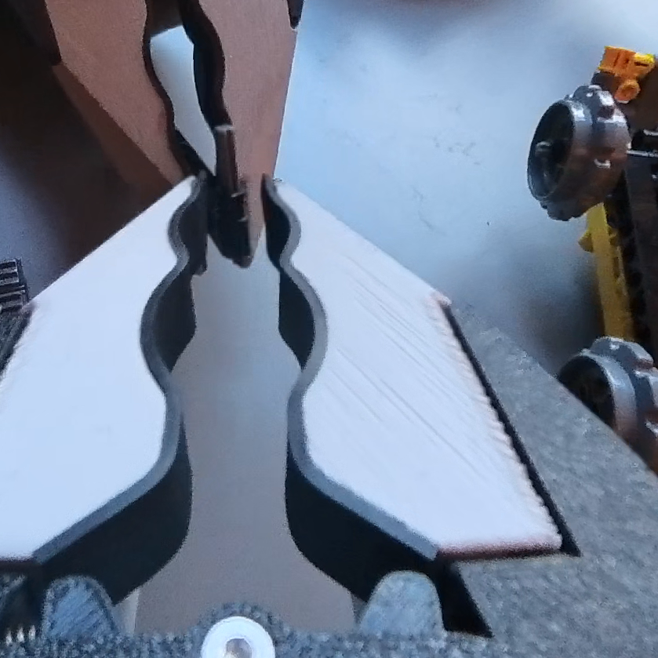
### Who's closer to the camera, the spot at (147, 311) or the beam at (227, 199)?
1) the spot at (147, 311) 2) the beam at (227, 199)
1

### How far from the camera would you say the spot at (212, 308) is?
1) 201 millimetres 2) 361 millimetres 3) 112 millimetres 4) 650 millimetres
1

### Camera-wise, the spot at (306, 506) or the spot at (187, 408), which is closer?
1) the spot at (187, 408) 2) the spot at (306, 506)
2

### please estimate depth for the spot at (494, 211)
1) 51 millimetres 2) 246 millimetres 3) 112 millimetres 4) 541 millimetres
2

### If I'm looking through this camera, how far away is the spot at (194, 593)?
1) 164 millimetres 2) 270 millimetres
1

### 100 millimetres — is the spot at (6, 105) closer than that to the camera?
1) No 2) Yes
1

